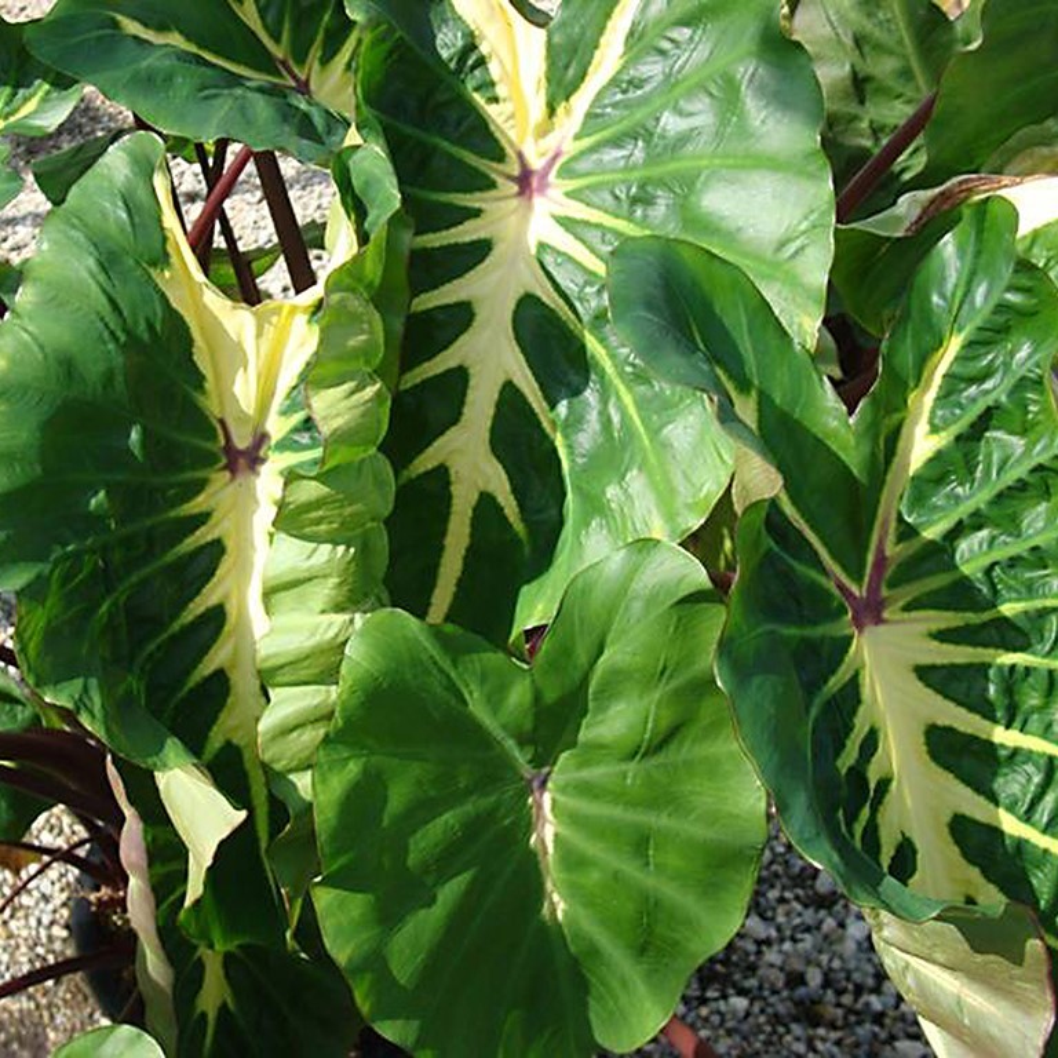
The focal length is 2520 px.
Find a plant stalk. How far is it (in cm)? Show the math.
Location: (225, 227)
Edges: (200, 143), (247, 303)
Apparent size = sqrt((247 - 200)^2 + (303 - 143)^2) = 167 px
True size ≈ 10.3 cm
Distance = focal length * true size / apparent size = 2520 * 10.3 / 167 = 155.4 cm
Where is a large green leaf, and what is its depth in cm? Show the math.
Location: (537, 818)
Edges: (409, 1046), (682, 554)
Apparent size = sqrt((682 - 409)^2 + (1046 - 554)^2) = 563 px
True size ≈ 26.1 cm
Distance = focal length * true size / apparent size = 2520 * 26.1 / 563 = 116.8 cm
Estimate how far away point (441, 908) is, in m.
1.168
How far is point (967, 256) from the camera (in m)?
1.207
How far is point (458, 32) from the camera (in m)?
1.305
